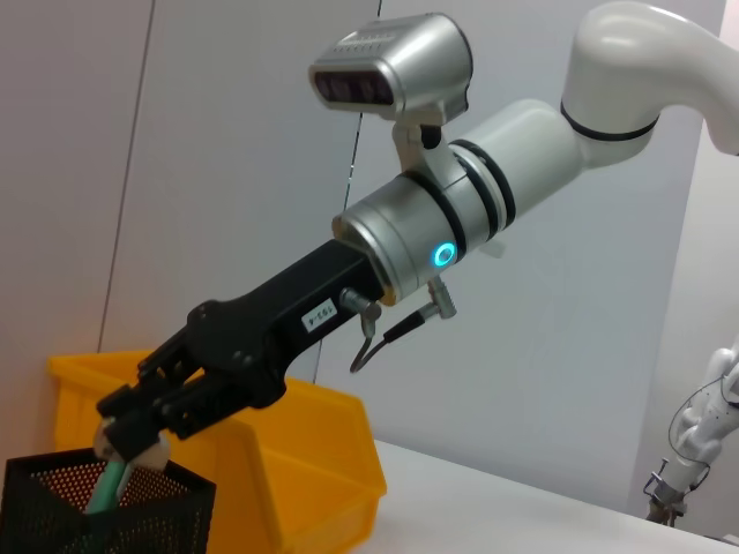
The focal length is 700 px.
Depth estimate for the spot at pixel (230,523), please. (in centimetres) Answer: That's 43.4cm.
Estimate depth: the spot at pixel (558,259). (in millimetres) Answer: It's roughly 834mm from the lens.
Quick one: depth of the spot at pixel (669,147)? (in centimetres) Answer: Depth: 80.3cm.
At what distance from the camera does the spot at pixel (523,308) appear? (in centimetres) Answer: Depth: 84.6cm.
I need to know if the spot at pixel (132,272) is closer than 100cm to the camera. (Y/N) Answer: Y.
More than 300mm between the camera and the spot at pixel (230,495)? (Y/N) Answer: Y.
